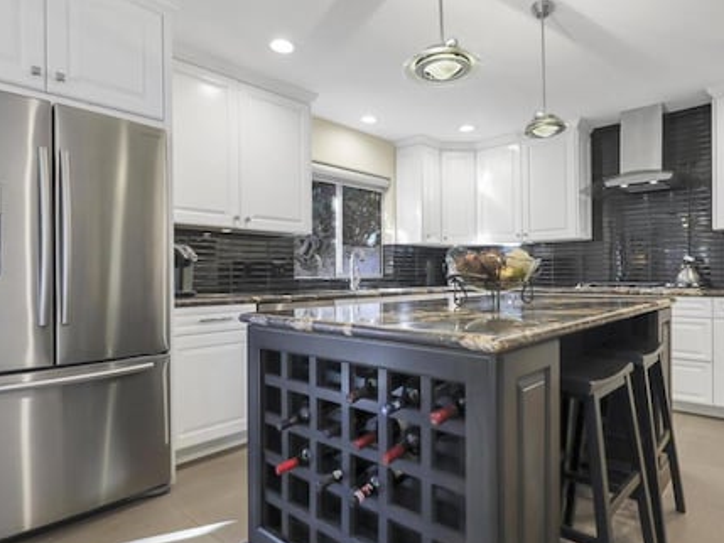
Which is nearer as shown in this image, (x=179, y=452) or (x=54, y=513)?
(x=54, y=513)

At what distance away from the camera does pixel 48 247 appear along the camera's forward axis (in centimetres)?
203

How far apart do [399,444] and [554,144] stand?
3884 millimetres

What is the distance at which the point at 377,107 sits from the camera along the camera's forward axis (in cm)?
392

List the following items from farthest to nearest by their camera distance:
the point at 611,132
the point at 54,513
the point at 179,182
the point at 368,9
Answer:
the point at 611,132 → the point at 179,182 → the point at 368,9 → the point at 54,513

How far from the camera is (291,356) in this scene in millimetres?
1547

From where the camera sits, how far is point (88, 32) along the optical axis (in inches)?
88.1

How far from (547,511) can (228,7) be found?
8.91 feet

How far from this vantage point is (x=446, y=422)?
109 centimetres

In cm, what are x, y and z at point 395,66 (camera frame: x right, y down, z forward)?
(25, -138, 316)

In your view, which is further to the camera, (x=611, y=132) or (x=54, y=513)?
(x=611, y=132)

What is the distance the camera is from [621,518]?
188 cm

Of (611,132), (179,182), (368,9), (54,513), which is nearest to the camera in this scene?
(54,513)

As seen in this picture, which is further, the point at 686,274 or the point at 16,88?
the point at 686,274

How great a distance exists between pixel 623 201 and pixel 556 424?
3739mm

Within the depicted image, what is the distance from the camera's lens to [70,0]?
2193mm

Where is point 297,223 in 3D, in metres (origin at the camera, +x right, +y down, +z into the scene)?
(-0.47, -0.36, 3.66)

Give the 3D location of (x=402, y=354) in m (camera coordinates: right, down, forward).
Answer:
(0.11, 0.21, 1.17)

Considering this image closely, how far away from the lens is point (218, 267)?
3597 mm

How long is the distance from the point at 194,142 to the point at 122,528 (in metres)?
2.14

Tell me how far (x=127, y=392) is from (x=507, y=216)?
3.65 meters

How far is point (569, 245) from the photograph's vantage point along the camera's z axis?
4.50 m

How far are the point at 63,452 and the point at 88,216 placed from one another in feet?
3.24
